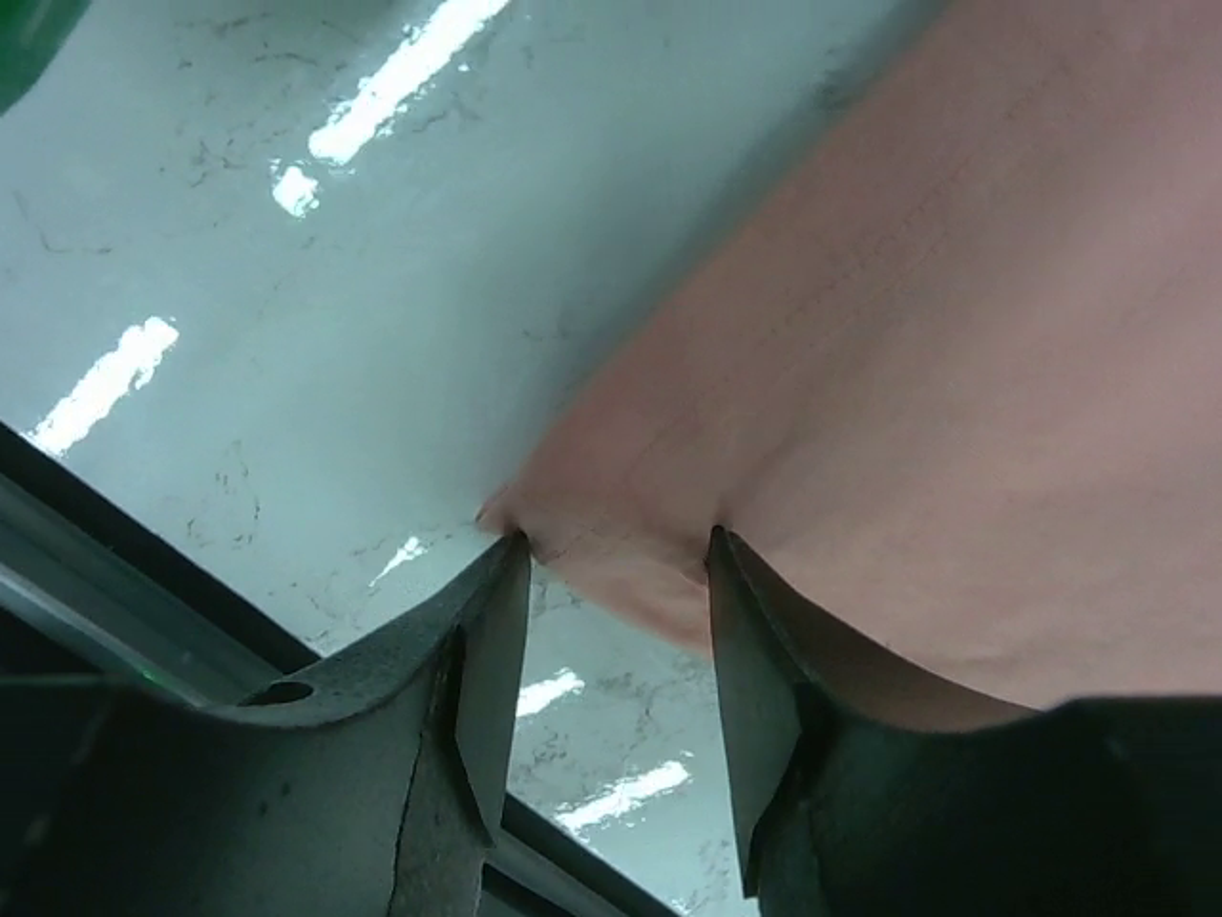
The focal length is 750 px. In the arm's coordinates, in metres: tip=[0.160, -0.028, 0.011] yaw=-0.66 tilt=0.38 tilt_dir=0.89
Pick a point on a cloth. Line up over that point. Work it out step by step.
Cloth: pixel (936, 383)
Spot straight below the gripper: (613, 545)
Gap right in the picture ≈ 0.058 m
Gap up in the picture ≈ 0.036 m
Picture right, in the arm's axes = (cos(yaw), sin(yaw)) = (cos(-0.66), sin(-0.66)) = (0.790, -0.613)
Picture up, in the arm's axes = (-sin(yaw), cos(yaw)) = (0.613, 0.790)
Move = gap right × picture right + gap up × picture up = 0.058 × (0.790, -0.613) + 0.036 × (0.613, 0.790) = (0.068, -0.007) m
Target = tip + move = (0.160, -0.028) + (0.068, -0.007) = (0.228, -0.035) m
Distance to move = √(0.068² + (-0.007)²) = 0.068 m
Lined up before the move (within 0.02 m)? 0.068 ≥ 0.02, so no
